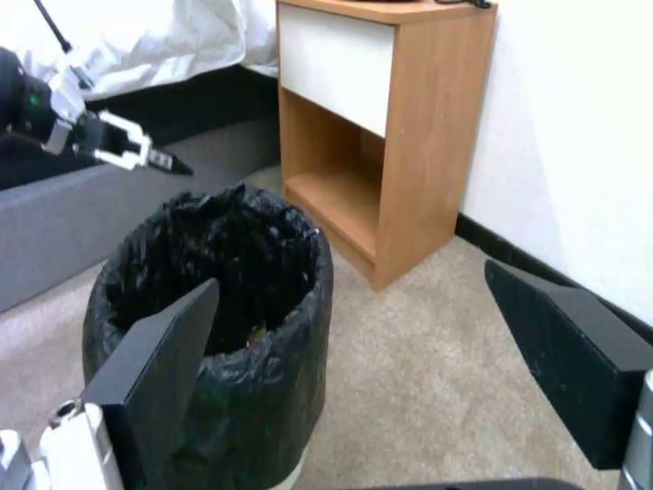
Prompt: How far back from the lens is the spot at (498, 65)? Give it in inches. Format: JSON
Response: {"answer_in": 29.3}

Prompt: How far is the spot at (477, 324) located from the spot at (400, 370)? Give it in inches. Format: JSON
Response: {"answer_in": 8.0}

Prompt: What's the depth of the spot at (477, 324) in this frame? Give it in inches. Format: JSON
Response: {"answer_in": 27.8}

